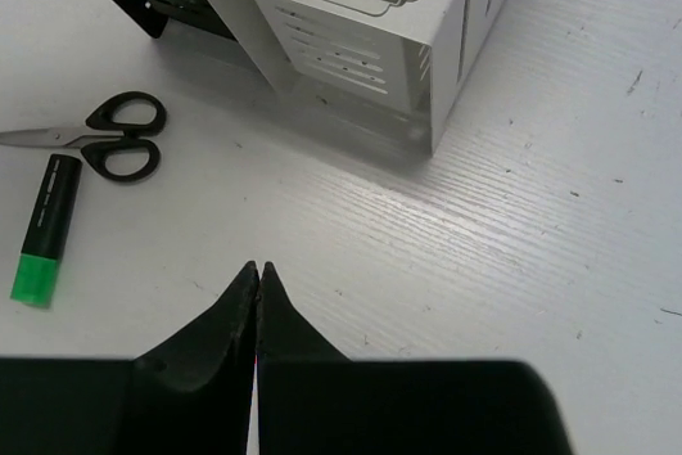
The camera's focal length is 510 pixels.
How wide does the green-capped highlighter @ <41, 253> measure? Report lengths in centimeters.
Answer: Approximately 2.5 cm.
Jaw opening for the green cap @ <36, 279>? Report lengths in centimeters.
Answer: Approximately 2.6 cm.
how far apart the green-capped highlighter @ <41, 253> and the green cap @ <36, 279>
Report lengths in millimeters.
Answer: Approximately 18 mm.
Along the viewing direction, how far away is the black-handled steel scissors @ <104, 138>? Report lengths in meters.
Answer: Approximately 0.355 m.
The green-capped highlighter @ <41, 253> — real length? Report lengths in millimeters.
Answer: Approximately 104 mm.
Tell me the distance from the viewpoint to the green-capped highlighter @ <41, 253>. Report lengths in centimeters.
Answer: Approximately 34.0 cm.
